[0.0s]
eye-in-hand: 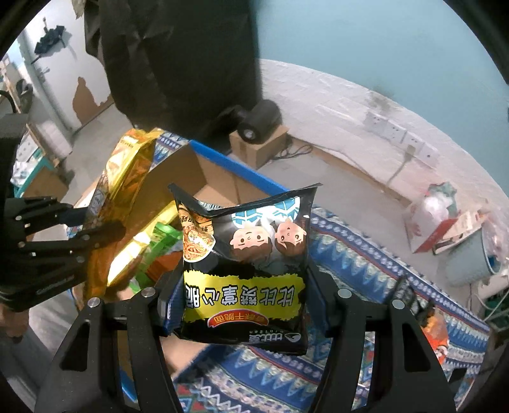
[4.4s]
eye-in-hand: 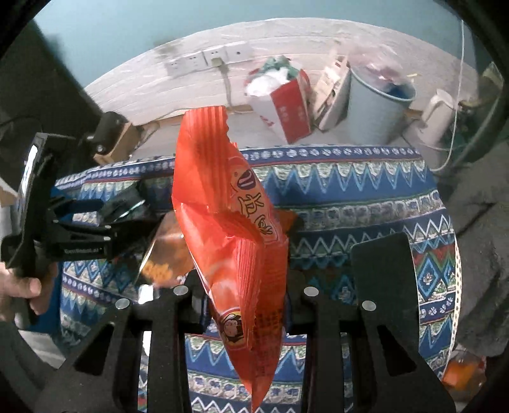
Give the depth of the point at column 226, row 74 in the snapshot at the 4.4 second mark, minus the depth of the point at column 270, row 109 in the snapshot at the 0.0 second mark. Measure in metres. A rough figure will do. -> -0.17 m
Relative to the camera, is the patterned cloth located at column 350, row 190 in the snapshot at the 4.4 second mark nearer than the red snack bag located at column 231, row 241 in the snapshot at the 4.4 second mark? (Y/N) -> N
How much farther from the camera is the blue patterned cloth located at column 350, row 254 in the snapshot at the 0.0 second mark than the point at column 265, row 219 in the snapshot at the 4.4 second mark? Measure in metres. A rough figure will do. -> 0.18 m
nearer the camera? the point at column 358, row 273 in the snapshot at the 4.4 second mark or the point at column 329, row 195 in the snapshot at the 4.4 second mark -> the point at column 358, row 273 in the snapshot at the 4.4 second mark
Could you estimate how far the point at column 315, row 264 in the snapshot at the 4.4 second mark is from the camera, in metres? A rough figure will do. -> 0.19 m
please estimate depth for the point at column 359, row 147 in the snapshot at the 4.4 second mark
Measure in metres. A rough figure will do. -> 0.21 m
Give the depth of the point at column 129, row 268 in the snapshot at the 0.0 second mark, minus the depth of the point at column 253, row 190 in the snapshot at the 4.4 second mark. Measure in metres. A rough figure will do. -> 0.18 m
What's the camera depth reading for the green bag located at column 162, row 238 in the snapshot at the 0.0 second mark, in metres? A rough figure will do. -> 0.27 m
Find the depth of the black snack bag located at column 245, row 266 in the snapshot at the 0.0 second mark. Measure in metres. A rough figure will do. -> 0.09 m
